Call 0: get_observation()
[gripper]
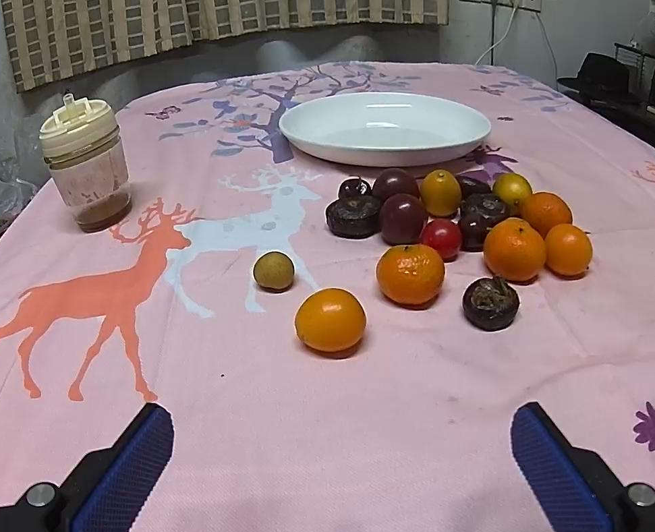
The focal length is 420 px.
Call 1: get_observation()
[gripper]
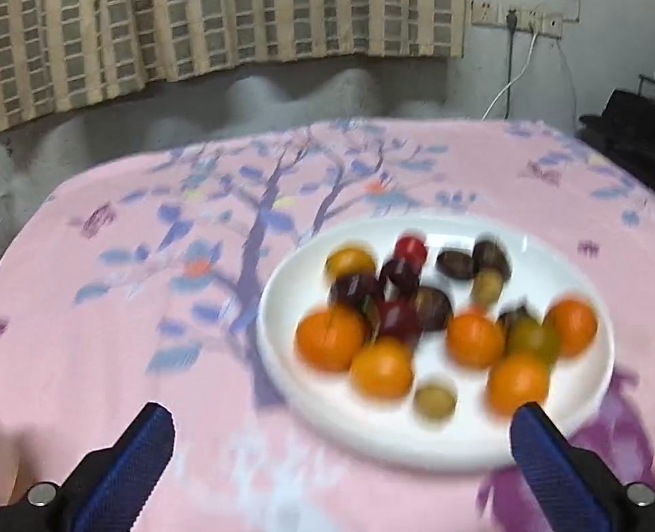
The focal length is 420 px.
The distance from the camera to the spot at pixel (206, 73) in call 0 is 121.0 cm.
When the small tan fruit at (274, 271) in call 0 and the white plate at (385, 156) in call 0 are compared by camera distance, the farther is the white plate.
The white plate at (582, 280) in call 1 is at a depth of 29.0 cm.
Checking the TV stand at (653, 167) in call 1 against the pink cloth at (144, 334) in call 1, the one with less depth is the pink cloth.
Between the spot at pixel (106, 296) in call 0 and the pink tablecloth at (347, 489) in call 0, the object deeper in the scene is the spot at pixel (106, 296) in call 0.
